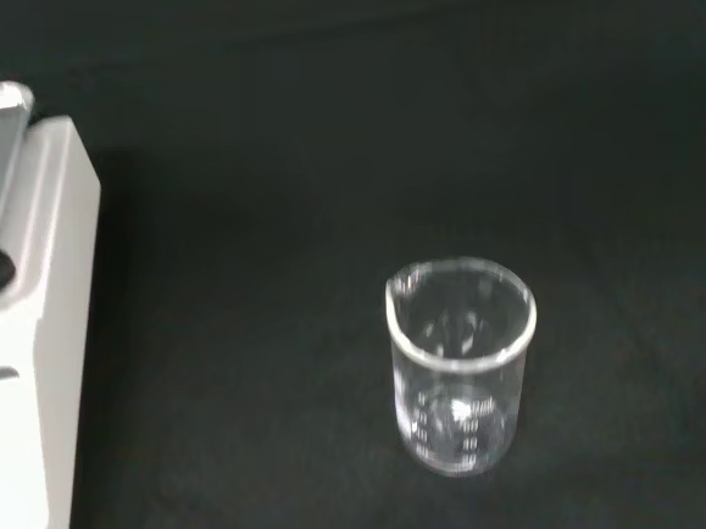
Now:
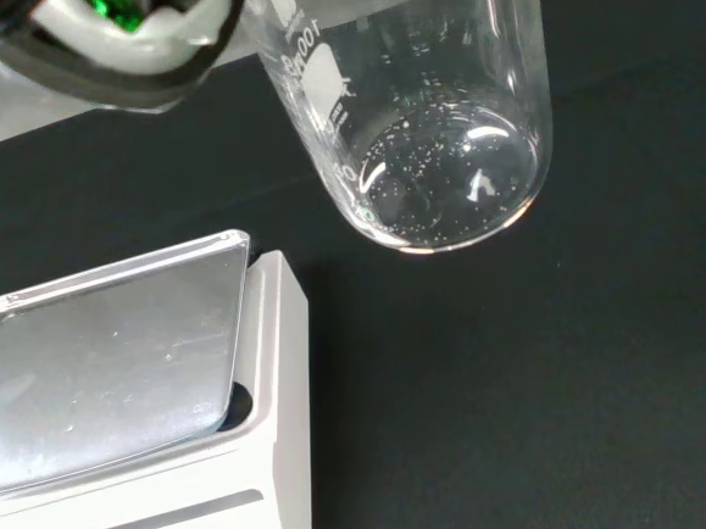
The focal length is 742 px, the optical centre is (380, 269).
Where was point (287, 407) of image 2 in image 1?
[60, 288]
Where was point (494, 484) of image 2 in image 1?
[289, 382]
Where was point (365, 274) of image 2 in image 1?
[171, 165]
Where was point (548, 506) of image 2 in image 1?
[341, 404]
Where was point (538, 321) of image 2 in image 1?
[352, 227]
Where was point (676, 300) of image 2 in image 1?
[486, 218]
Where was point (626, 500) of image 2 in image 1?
hidden
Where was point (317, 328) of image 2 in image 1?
[109, 216]
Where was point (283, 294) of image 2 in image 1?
[69, 166]
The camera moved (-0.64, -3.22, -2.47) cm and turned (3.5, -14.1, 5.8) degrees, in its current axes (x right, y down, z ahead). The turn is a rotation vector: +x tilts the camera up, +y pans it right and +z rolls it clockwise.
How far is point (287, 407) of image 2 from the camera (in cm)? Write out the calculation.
Match in image 1: (60, 288)
Lens distortion: small
Corrected for the turn = (60, 288) rotated by (-3.5, 14.1, -5.8) degrees = (264, 352)
Disparity in y = 352 - 407 = -55 px
Pixels from centre = 352 - 269 = 83 px
Depth = (focal length × move down - pixels from centre × move ahead) / disparity = (742 × (-3.22) - 83 × (-2.47)) / (-55) = (-2389.24 - (-205.01)) / (-55) = -2184.23 / (-55) = 39.7 cm
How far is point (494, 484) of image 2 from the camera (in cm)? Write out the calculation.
Match in image 1: (289, 382)
Lens distortion: small
Corrected for the turn = (289, 382) rotated by (-3.5, 14.1, -5.8) degrees = (487, 429)
Disparity in y = 429 - 484 = -55 px
Pixels from centre = 429 - 269 = 160 px
Depth = (focal length × move down - pixels from centre × move ahead) / disparity = (742 × (-3.22) - 160 × (-2.47)) / (-55) = (-2389.24 - (-395.2)) / (-55) = -1994.04 / (-55) = 36.3 cm
